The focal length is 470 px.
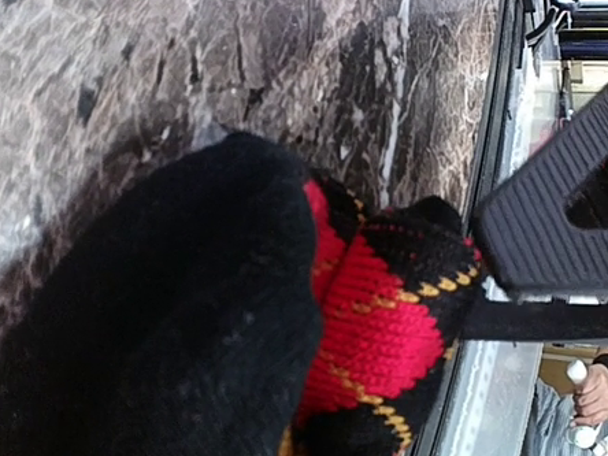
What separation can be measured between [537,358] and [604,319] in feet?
1.748

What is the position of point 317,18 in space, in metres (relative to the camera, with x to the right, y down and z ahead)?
(0.002, -0.046, 0.097)

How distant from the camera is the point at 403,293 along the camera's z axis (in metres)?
0.075

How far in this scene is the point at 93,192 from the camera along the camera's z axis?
0.058 m

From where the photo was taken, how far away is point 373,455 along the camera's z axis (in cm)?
7.5

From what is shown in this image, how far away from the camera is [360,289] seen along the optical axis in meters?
0.076

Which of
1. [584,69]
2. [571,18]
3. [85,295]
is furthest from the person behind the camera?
[584,69]

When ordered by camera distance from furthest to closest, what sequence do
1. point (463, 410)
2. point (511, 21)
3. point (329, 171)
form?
point (511, 21)
point (463, 410)
point (329, 171)

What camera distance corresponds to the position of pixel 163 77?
0.215 feet

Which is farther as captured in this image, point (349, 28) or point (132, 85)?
point (349, 28)

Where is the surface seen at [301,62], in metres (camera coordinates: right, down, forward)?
(-0.001, -0.034, 0.094)

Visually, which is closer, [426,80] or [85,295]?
[85,295]

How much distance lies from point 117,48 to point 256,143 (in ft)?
0.078

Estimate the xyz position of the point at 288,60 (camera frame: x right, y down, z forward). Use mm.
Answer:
(-3, -33, 90)

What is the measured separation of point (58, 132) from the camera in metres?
0.053

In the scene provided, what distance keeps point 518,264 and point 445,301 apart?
0.014 metres

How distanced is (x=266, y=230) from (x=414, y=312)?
0.035 meters

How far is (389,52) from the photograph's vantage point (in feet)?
0.420

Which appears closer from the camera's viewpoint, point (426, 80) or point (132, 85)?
point (132, 85)

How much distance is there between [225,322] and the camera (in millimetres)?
46

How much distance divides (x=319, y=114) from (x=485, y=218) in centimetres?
4.4

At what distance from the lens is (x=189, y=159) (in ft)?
0.203
